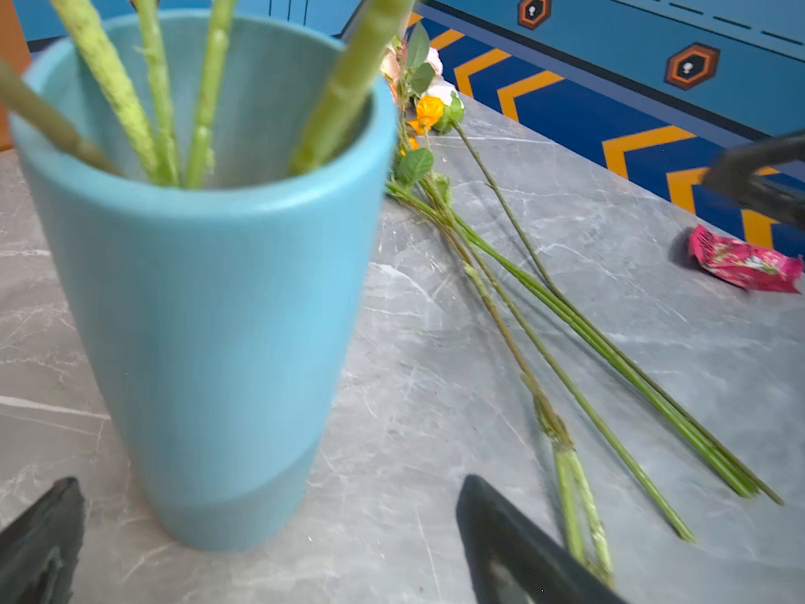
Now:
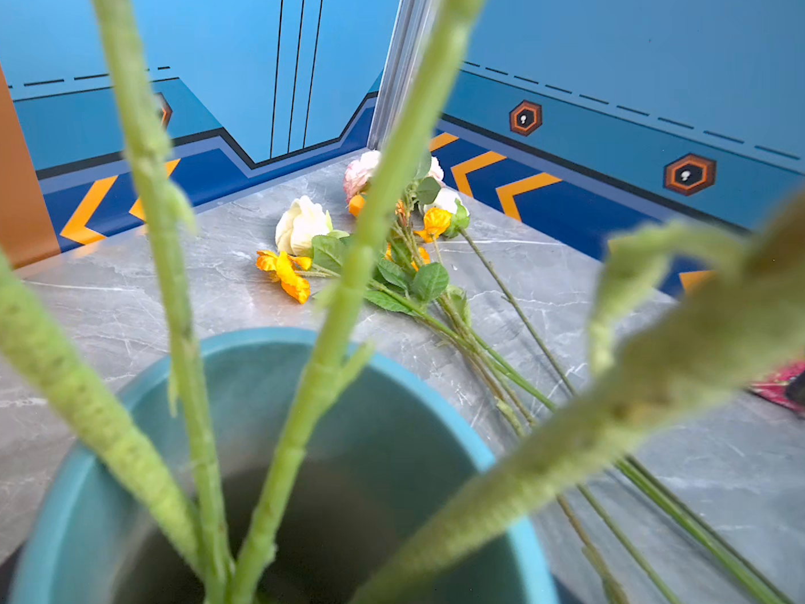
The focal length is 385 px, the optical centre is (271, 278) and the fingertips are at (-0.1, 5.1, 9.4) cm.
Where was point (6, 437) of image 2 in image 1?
[15, 278]
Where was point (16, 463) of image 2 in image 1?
[26, 298]
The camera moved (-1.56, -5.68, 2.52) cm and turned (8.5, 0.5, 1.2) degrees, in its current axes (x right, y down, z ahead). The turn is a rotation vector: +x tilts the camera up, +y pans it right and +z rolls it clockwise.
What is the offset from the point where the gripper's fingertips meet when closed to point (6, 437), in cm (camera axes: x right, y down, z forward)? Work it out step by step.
In image 1: (15, 278)
Lens distortion: small, but non-square pixels can throw off triangulation
Depth by eye ≈ 27.5 cm
Right of the camera ≈ -18.9 cm
Down from the camera ≈ 10.6 cm
From the fingertips = (right, down, depth) - fingertips = (-18.9, 10.6, 27.5) - (-0.1, 5.1, 9.4) = (-18.8, 5.5, 18.1) cm
Is that point where the fingertips would close? no
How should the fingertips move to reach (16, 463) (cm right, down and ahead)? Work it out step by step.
In image 1: (26, 298)
Lens distortion: small, but non-square pixels can throw off triangulation
Depth by eye ≈ 26.3 cm
Right of the camera ≈ -17.4 cm
Down from the camera ≈ 11.8 cm
From the fingertips = (right, down, depth) - fingertips = (-17.4, 11.8, 26.3) - (-0.1, 5.1, 9.4) = (-17.3, 6.7, 16.9) cm
Is that point where the fingertips would close? no
